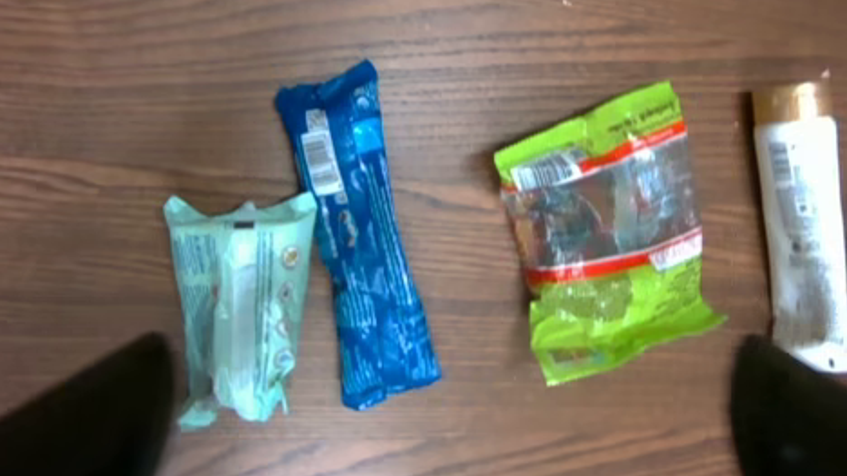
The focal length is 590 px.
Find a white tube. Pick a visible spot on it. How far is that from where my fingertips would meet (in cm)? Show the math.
Where the fingertips would meet: pixel (437, 367), depth ≈ 9.5 cm
White tube: pixel (817, 335), depth ≈ 39.6 cm
Ahead = object depth - fingertip depth = 39.6 - 9.5 = 30.1 cm
Right of the fingertips ≈ 25.5 cm
Down from the fingertips ≈ 8.6 cm
Straight-line distance = √(ahead² + right² + down²) = √(30.1² + 25.5² + 8.6²) = 40.4 cm
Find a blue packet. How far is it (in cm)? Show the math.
Position in the image: (330, 111)
Edges: (325, 84), (395, 393)
Apparent size = √((395 - 325)² + (393 - 84)²) = 317 px
Actual size ≈ 18.7 cm
Depth = focal length · actual size / apparent size = 590 · 18.7 / 317 = 34.8 cm
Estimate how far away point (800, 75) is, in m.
0.438
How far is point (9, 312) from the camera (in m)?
0.317
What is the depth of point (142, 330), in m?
0.334
